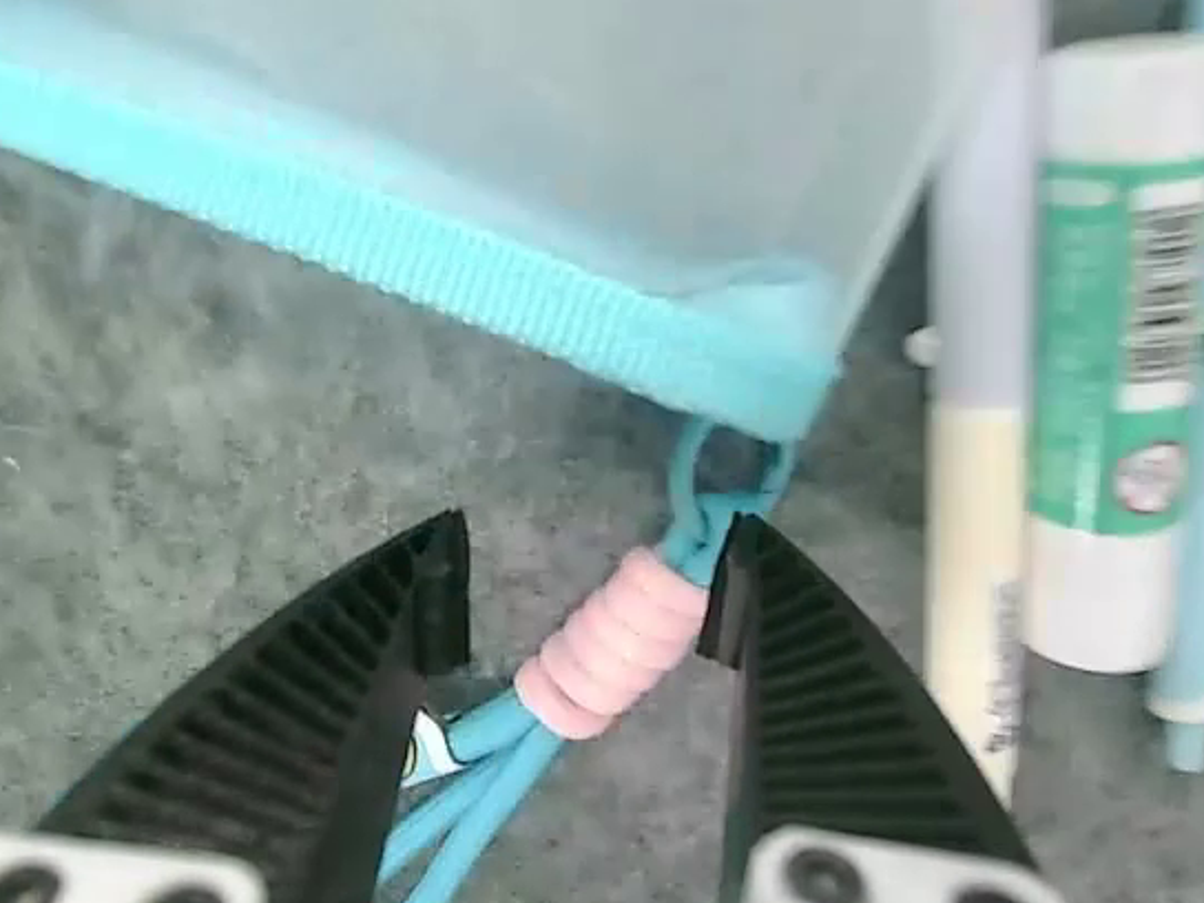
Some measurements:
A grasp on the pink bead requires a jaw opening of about 1.6 centimetres.
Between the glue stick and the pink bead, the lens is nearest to the glue stick.
